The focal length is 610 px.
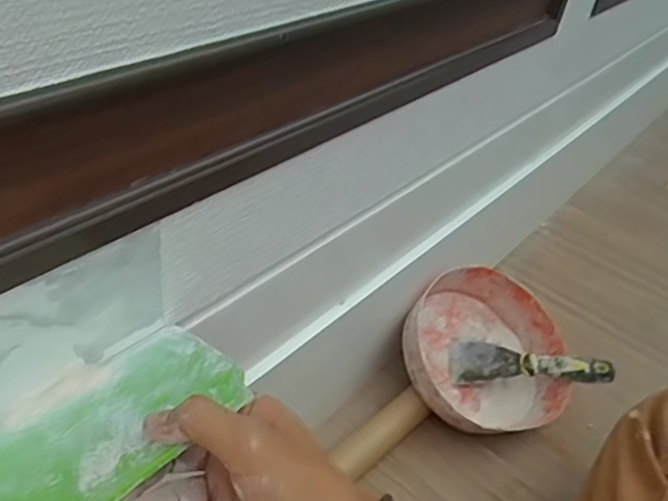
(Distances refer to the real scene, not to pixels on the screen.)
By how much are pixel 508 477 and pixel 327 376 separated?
0.792ft

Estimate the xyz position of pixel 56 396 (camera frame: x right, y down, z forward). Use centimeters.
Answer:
(-16.4, 8.7, 35.9)

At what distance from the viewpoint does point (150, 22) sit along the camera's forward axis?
301 mm

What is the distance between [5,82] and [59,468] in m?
0.18

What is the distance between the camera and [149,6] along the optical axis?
11.66 inches

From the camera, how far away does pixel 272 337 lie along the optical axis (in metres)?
0.81

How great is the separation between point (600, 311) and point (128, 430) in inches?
33.60

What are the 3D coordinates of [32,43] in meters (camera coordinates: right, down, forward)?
(-0.129, -0.089, 0.260)

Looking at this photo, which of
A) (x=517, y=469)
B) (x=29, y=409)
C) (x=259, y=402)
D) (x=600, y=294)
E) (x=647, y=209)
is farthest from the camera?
(x=647, y=209)

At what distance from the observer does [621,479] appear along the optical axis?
564 mm

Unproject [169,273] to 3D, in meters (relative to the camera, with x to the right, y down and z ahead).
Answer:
(-0.111, 0.016, 0.410)

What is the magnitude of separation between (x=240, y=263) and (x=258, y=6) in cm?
19.3

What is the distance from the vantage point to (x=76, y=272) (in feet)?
1.12

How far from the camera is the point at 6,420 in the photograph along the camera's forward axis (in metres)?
0.35

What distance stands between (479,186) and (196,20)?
1.03 meters

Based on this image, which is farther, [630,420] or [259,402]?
[630,420]

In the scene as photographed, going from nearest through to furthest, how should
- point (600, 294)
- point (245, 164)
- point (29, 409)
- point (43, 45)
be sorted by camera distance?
point (43, 45) → point (29, 409) → point (245, 164) → point (600, 294)

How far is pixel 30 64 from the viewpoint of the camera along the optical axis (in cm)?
26.3

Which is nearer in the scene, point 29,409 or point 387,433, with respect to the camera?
point 29,409

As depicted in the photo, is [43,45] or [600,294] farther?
[600,294]

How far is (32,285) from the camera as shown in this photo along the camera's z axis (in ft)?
1.07

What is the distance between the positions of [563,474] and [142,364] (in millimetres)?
566

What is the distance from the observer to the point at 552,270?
106.7 centimetres
